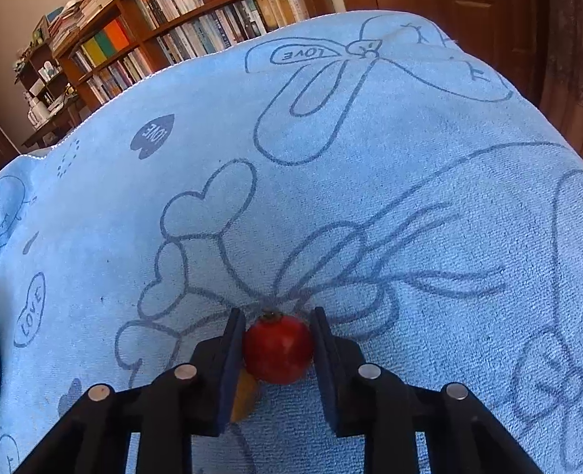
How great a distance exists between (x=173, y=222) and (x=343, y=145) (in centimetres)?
12.6

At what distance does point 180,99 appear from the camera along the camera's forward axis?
12.51 inches

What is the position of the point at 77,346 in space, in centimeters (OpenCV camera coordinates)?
(-15.2, 7.8, 15.6)

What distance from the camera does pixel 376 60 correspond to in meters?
0.219

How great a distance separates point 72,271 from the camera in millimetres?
202

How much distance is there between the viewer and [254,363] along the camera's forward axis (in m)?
0.107

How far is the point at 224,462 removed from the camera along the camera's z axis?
0.099 m

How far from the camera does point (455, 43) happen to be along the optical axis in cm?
25.7

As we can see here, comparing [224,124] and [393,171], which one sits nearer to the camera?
[393,171]

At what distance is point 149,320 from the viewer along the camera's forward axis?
0.153 metres

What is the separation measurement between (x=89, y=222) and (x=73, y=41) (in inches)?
67.21

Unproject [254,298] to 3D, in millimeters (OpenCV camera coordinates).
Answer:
(-19, 31, 143)

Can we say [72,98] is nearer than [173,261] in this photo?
No

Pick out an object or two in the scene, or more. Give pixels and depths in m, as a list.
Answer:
- small orange fruit (244, 395): 0.108 m
- round red fruit (277, 351): 0.104 m

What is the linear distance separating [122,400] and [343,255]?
11.5 centimetres

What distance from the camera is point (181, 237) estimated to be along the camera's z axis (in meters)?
0.180

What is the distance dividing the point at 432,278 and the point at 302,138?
5.06 inches

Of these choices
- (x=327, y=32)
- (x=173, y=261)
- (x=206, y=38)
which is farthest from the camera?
(x=206, y=38)
